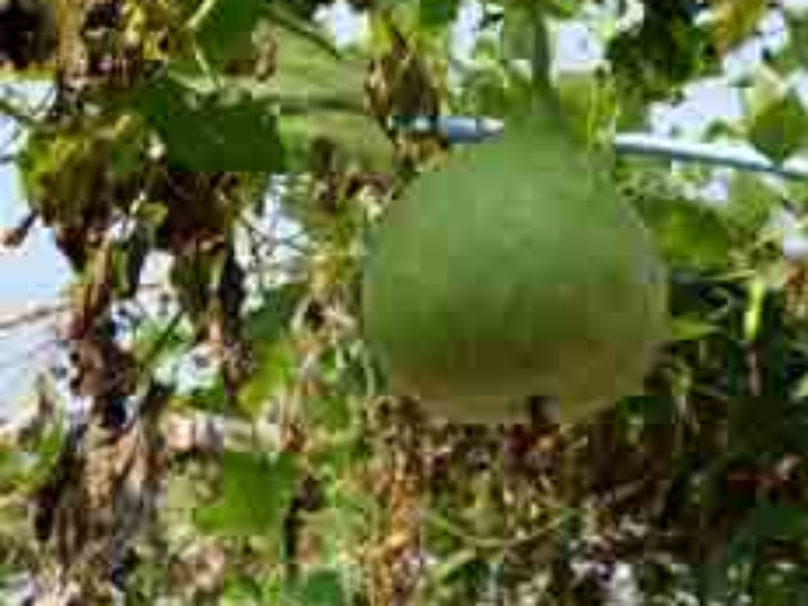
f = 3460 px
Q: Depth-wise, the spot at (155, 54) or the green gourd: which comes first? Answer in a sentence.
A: Depth-wise, of the spot at (155, 54) and the green gourd, the nearer is the green gourd.
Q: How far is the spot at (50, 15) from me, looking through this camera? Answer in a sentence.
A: The camera is separated from the spot at (50, 15) by 2.41 m.
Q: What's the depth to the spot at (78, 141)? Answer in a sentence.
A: Along the camera's viewing axis, the spot at (78, 141) is 2.35 m out.
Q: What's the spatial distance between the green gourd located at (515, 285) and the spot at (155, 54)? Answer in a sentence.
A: The distance separating the green gourd located at (515, 285) and the spot at (155, 54) is roughly 0.42 m.
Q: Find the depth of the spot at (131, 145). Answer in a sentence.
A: The spot at (131, 145) has a depth from the camera of 2.38 m.
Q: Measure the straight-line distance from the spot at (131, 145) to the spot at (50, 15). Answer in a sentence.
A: The spot at (50, 15) lies at a distance from the spot at (131, 145) of about 0.11 m.
